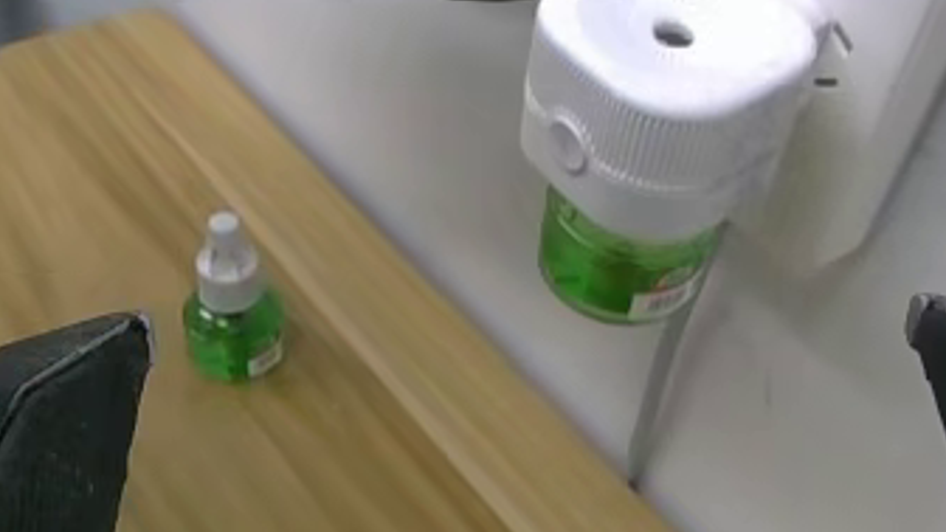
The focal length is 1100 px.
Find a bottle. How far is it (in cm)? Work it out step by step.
Location: (232, 311)
Endpoints: (190, 296), (277, 296)
Apparent size = 277 - 190 = 87 px
Actual size ~ 3.7 cm
Depth = focal length * actual size / apparent size = 1100 * 3.7 / 87 = 46.8 cm
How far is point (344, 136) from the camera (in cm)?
57.9
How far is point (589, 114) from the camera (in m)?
0.22
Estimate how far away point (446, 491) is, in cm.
44.0
